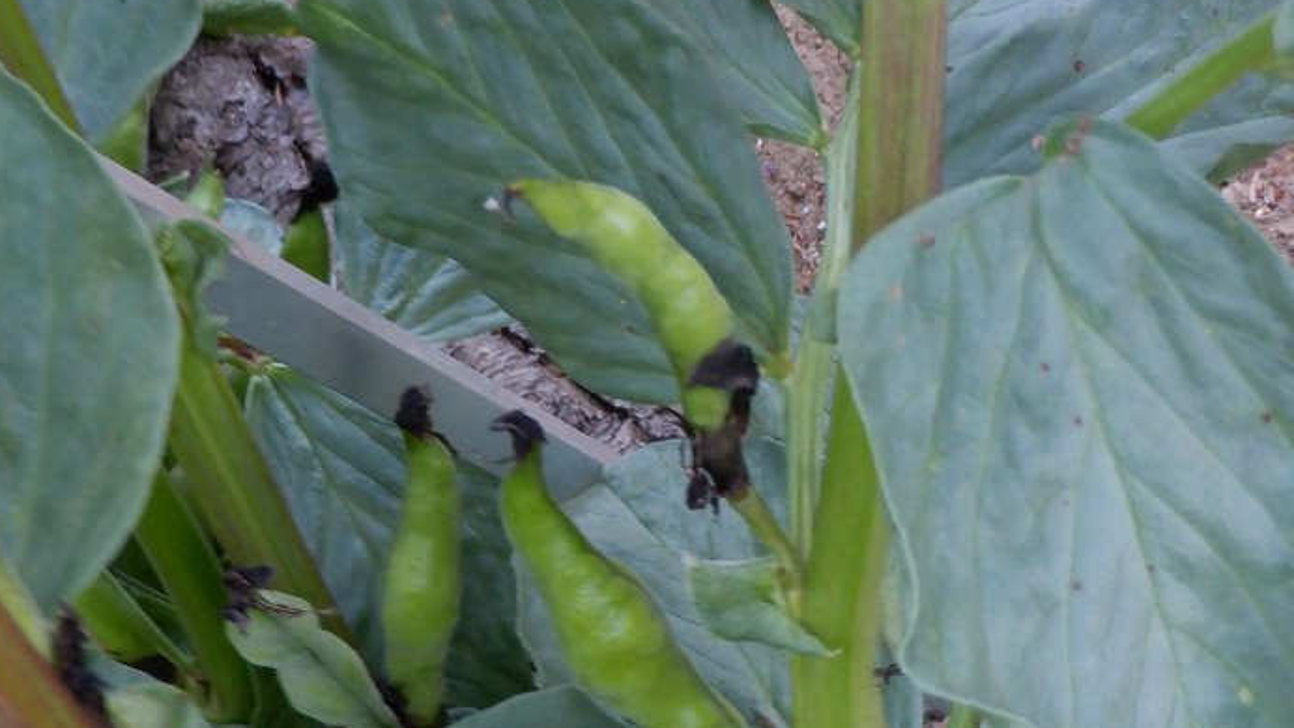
From the lens, the stalk of plant seen at 240,487 is about 40.2 cm away.
The range from the camera to the thick green stem seen at 846,678 is 35.7 cm.
The broad green leaf seen at 539,105 is at a depth of 38.7 cm.
The bean pod with bulging seeds seen at 629,650 appears at a camera distance of 37.0 cm.
The camera sees the spot at 328,691 at a depth of 38.4 cm.
